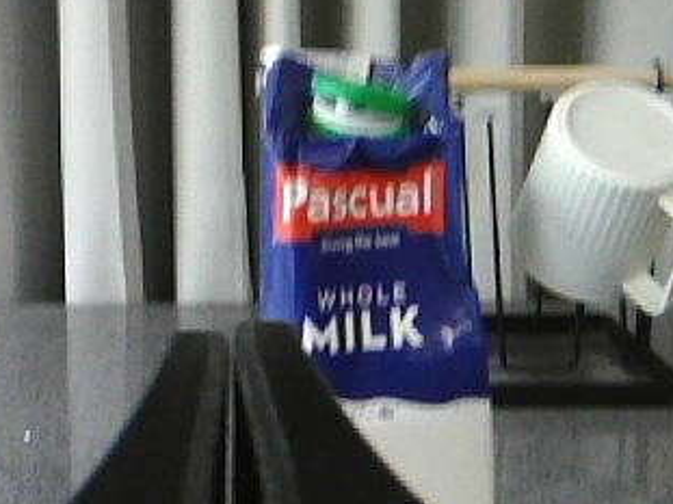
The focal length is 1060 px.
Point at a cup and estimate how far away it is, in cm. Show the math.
Pixel: (602, 200)
Endpoints: (585, 301), (663, 99)
Apparent size = √((663 - 585)² + (301 - 99)²) = 217 px
Physical size ≈ 11.7 cm
Depth = focal length · physical size / apparent size = 1060 · 11.7 / 217 = 57.2 cm
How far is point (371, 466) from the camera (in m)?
0.083
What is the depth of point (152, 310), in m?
0.768
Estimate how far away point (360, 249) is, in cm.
29.7
